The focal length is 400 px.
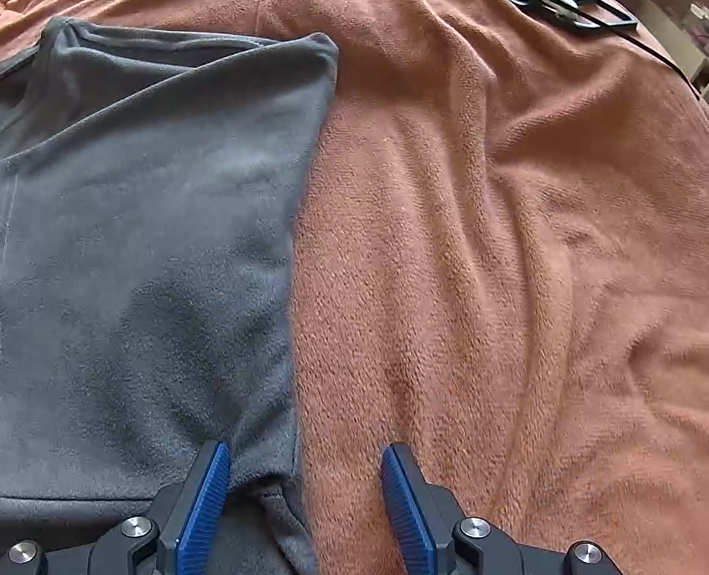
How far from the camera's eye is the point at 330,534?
0.341 feet

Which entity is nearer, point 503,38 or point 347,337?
point 347,337

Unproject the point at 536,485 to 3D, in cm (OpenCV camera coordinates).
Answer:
(5.9, 5.9, 11.0)

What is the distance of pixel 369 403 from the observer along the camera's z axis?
0.407 ft

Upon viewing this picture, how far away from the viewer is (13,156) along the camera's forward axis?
0.535 feet

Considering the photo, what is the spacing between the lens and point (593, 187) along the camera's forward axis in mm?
171

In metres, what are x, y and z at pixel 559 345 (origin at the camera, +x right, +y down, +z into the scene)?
(0.072, 0.017, 0.131)

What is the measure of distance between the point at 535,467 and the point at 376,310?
0.073 m

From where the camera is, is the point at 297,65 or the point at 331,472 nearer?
the point at 331,472

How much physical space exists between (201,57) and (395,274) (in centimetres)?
16.4

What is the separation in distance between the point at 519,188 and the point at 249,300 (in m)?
0.120

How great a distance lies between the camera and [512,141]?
0.175 meters

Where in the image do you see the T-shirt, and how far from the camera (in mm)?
(113, 276), 138 mm

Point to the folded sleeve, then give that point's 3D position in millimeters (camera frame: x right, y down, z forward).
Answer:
[101, 316], at (-92, 8, 131)

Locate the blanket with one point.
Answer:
(536, 237)

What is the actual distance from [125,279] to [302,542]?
0.111m

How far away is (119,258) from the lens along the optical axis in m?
0.141

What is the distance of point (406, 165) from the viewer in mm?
169

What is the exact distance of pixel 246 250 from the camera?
0.460 ft
